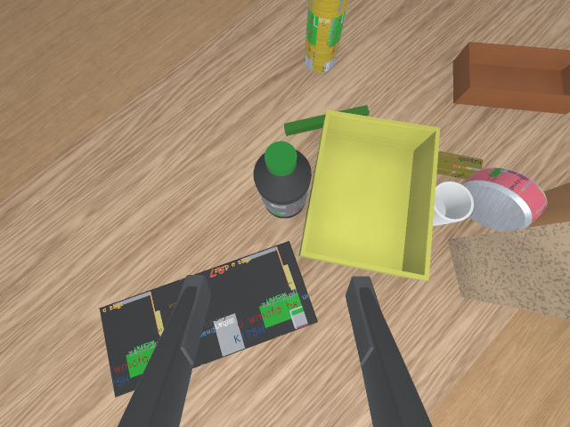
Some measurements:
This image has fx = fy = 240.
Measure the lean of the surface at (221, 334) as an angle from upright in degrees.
90 deg
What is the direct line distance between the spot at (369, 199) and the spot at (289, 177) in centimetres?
17 centimetres
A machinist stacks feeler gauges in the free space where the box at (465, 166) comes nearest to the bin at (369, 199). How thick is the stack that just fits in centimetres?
2 centimetres
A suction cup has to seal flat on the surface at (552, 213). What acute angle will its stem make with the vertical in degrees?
85 deg
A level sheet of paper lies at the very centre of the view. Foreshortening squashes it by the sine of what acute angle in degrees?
78 deg
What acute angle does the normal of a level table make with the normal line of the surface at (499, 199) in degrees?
90 deg
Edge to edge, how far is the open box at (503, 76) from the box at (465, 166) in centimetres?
10 centimetres
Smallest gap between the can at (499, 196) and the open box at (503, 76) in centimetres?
13 centimetres
